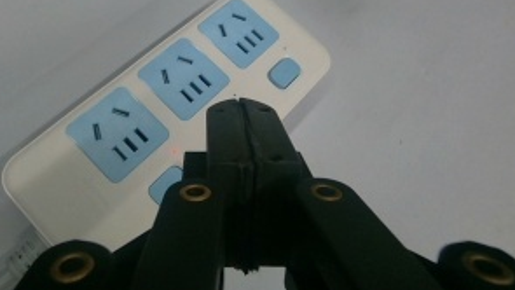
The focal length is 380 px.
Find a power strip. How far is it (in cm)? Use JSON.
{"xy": [88, 179], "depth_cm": 16.0}
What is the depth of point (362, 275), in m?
0.052
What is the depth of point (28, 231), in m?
0.175
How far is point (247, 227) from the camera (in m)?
0.080
